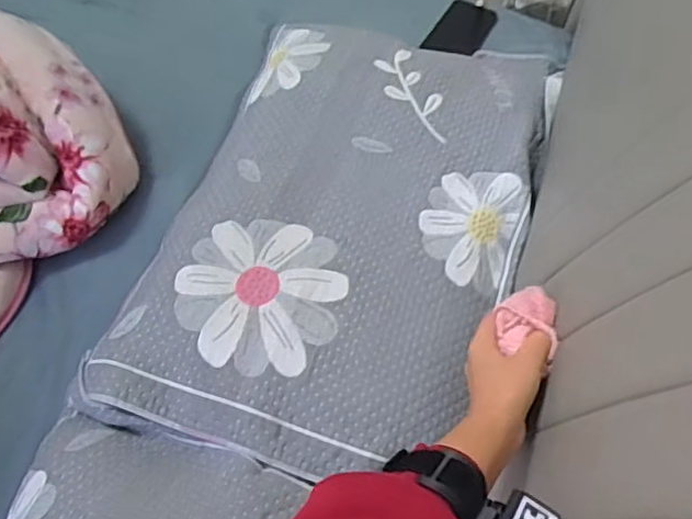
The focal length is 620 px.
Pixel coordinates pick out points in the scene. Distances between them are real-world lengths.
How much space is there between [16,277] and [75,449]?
26.1 centimetres

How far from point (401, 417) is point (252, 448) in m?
0.147

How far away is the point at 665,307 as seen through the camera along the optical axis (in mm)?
399

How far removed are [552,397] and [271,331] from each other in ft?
0.950

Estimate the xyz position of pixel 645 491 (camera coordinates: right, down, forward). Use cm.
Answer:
(15.8, 12.2, 33.9)

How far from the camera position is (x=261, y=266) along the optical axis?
0.700 meters

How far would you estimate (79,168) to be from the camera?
2.552ft

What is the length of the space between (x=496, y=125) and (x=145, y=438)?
0.549m

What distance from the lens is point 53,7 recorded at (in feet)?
3.501

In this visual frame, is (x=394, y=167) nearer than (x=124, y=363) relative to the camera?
No

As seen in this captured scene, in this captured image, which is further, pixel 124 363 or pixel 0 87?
pixel 0 87

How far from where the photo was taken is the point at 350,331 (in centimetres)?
65.0

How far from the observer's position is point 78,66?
0.835 m

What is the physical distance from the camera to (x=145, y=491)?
23.23 inches

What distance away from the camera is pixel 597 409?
1.368 feet

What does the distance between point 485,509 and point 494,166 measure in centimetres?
45.4

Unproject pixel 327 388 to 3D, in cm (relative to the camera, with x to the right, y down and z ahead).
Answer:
(-1.9, 12.8, 61.8)

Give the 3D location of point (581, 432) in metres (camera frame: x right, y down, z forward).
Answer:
(0.154, 0.114, 0.418)

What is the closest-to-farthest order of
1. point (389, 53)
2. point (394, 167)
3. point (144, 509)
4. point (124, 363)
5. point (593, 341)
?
point (593, 341), point (144, 509), point (124, 363), point (394, 167), point (389, 53)

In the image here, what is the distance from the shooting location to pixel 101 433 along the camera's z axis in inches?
26.07

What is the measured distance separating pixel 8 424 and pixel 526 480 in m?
0.563

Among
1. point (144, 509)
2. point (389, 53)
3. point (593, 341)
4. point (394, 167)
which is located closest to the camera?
point (593, 341)

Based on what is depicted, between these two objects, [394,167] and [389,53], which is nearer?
[394,167]
